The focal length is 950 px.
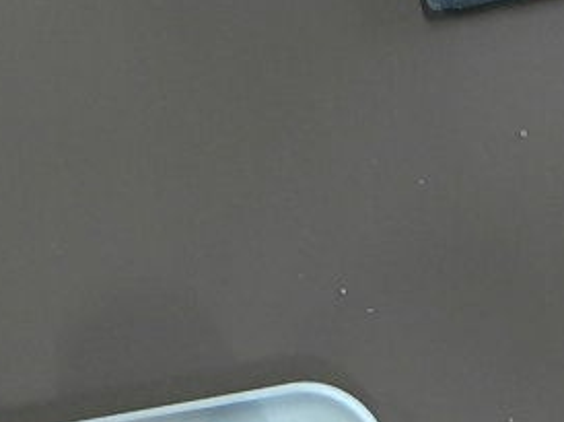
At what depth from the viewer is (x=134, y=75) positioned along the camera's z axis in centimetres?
40.8

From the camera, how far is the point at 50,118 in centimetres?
42.2

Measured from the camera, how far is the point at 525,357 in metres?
0.368

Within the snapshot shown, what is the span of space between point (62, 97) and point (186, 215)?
0.074 m

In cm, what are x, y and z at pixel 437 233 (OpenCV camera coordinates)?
(6.1, 0.9, 37.4)

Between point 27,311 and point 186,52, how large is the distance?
0.131 m

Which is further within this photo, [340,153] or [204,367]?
[204,367]

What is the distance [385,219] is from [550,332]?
0.078m

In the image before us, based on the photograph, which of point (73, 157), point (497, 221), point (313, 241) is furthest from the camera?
point (73, 157)

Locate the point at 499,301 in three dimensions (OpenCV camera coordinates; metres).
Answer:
(0.084, 0.036, 0.369)

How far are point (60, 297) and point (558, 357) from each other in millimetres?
210

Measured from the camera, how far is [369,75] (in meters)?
0.376

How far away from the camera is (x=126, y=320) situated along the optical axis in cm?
42.0

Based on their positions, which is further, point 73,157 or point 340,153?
point 73,157

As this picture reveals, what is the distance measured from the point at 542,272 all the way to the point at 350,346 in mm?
83

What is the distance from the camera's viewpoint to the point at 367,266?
38.4 cm

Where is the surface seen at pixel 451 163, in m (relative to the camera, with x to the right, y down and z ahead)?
(0.066, -0.018, 0.369)

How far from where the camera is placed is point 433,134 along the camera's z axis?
14.56 inches

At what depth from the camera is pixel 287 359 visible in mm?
399

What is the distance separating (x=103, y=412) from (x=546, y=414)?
0.185 metres

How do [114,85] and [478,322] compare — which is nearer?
[478,322]

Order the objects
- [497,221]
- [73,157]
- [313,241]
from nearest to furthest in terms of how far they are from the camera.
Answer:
[497,221], [313,241], [73,157]

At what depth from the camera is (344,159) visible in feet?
1.256
